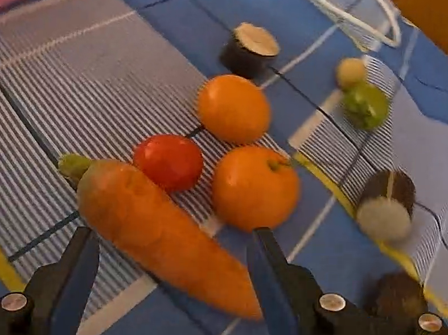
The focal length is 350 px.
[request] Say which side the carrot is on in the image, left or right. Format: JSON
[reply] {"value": "left"}
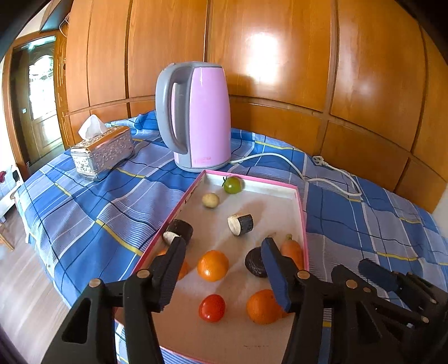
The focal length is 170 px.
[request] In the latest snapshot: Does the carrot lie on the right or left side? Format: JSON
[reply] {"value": "right"}
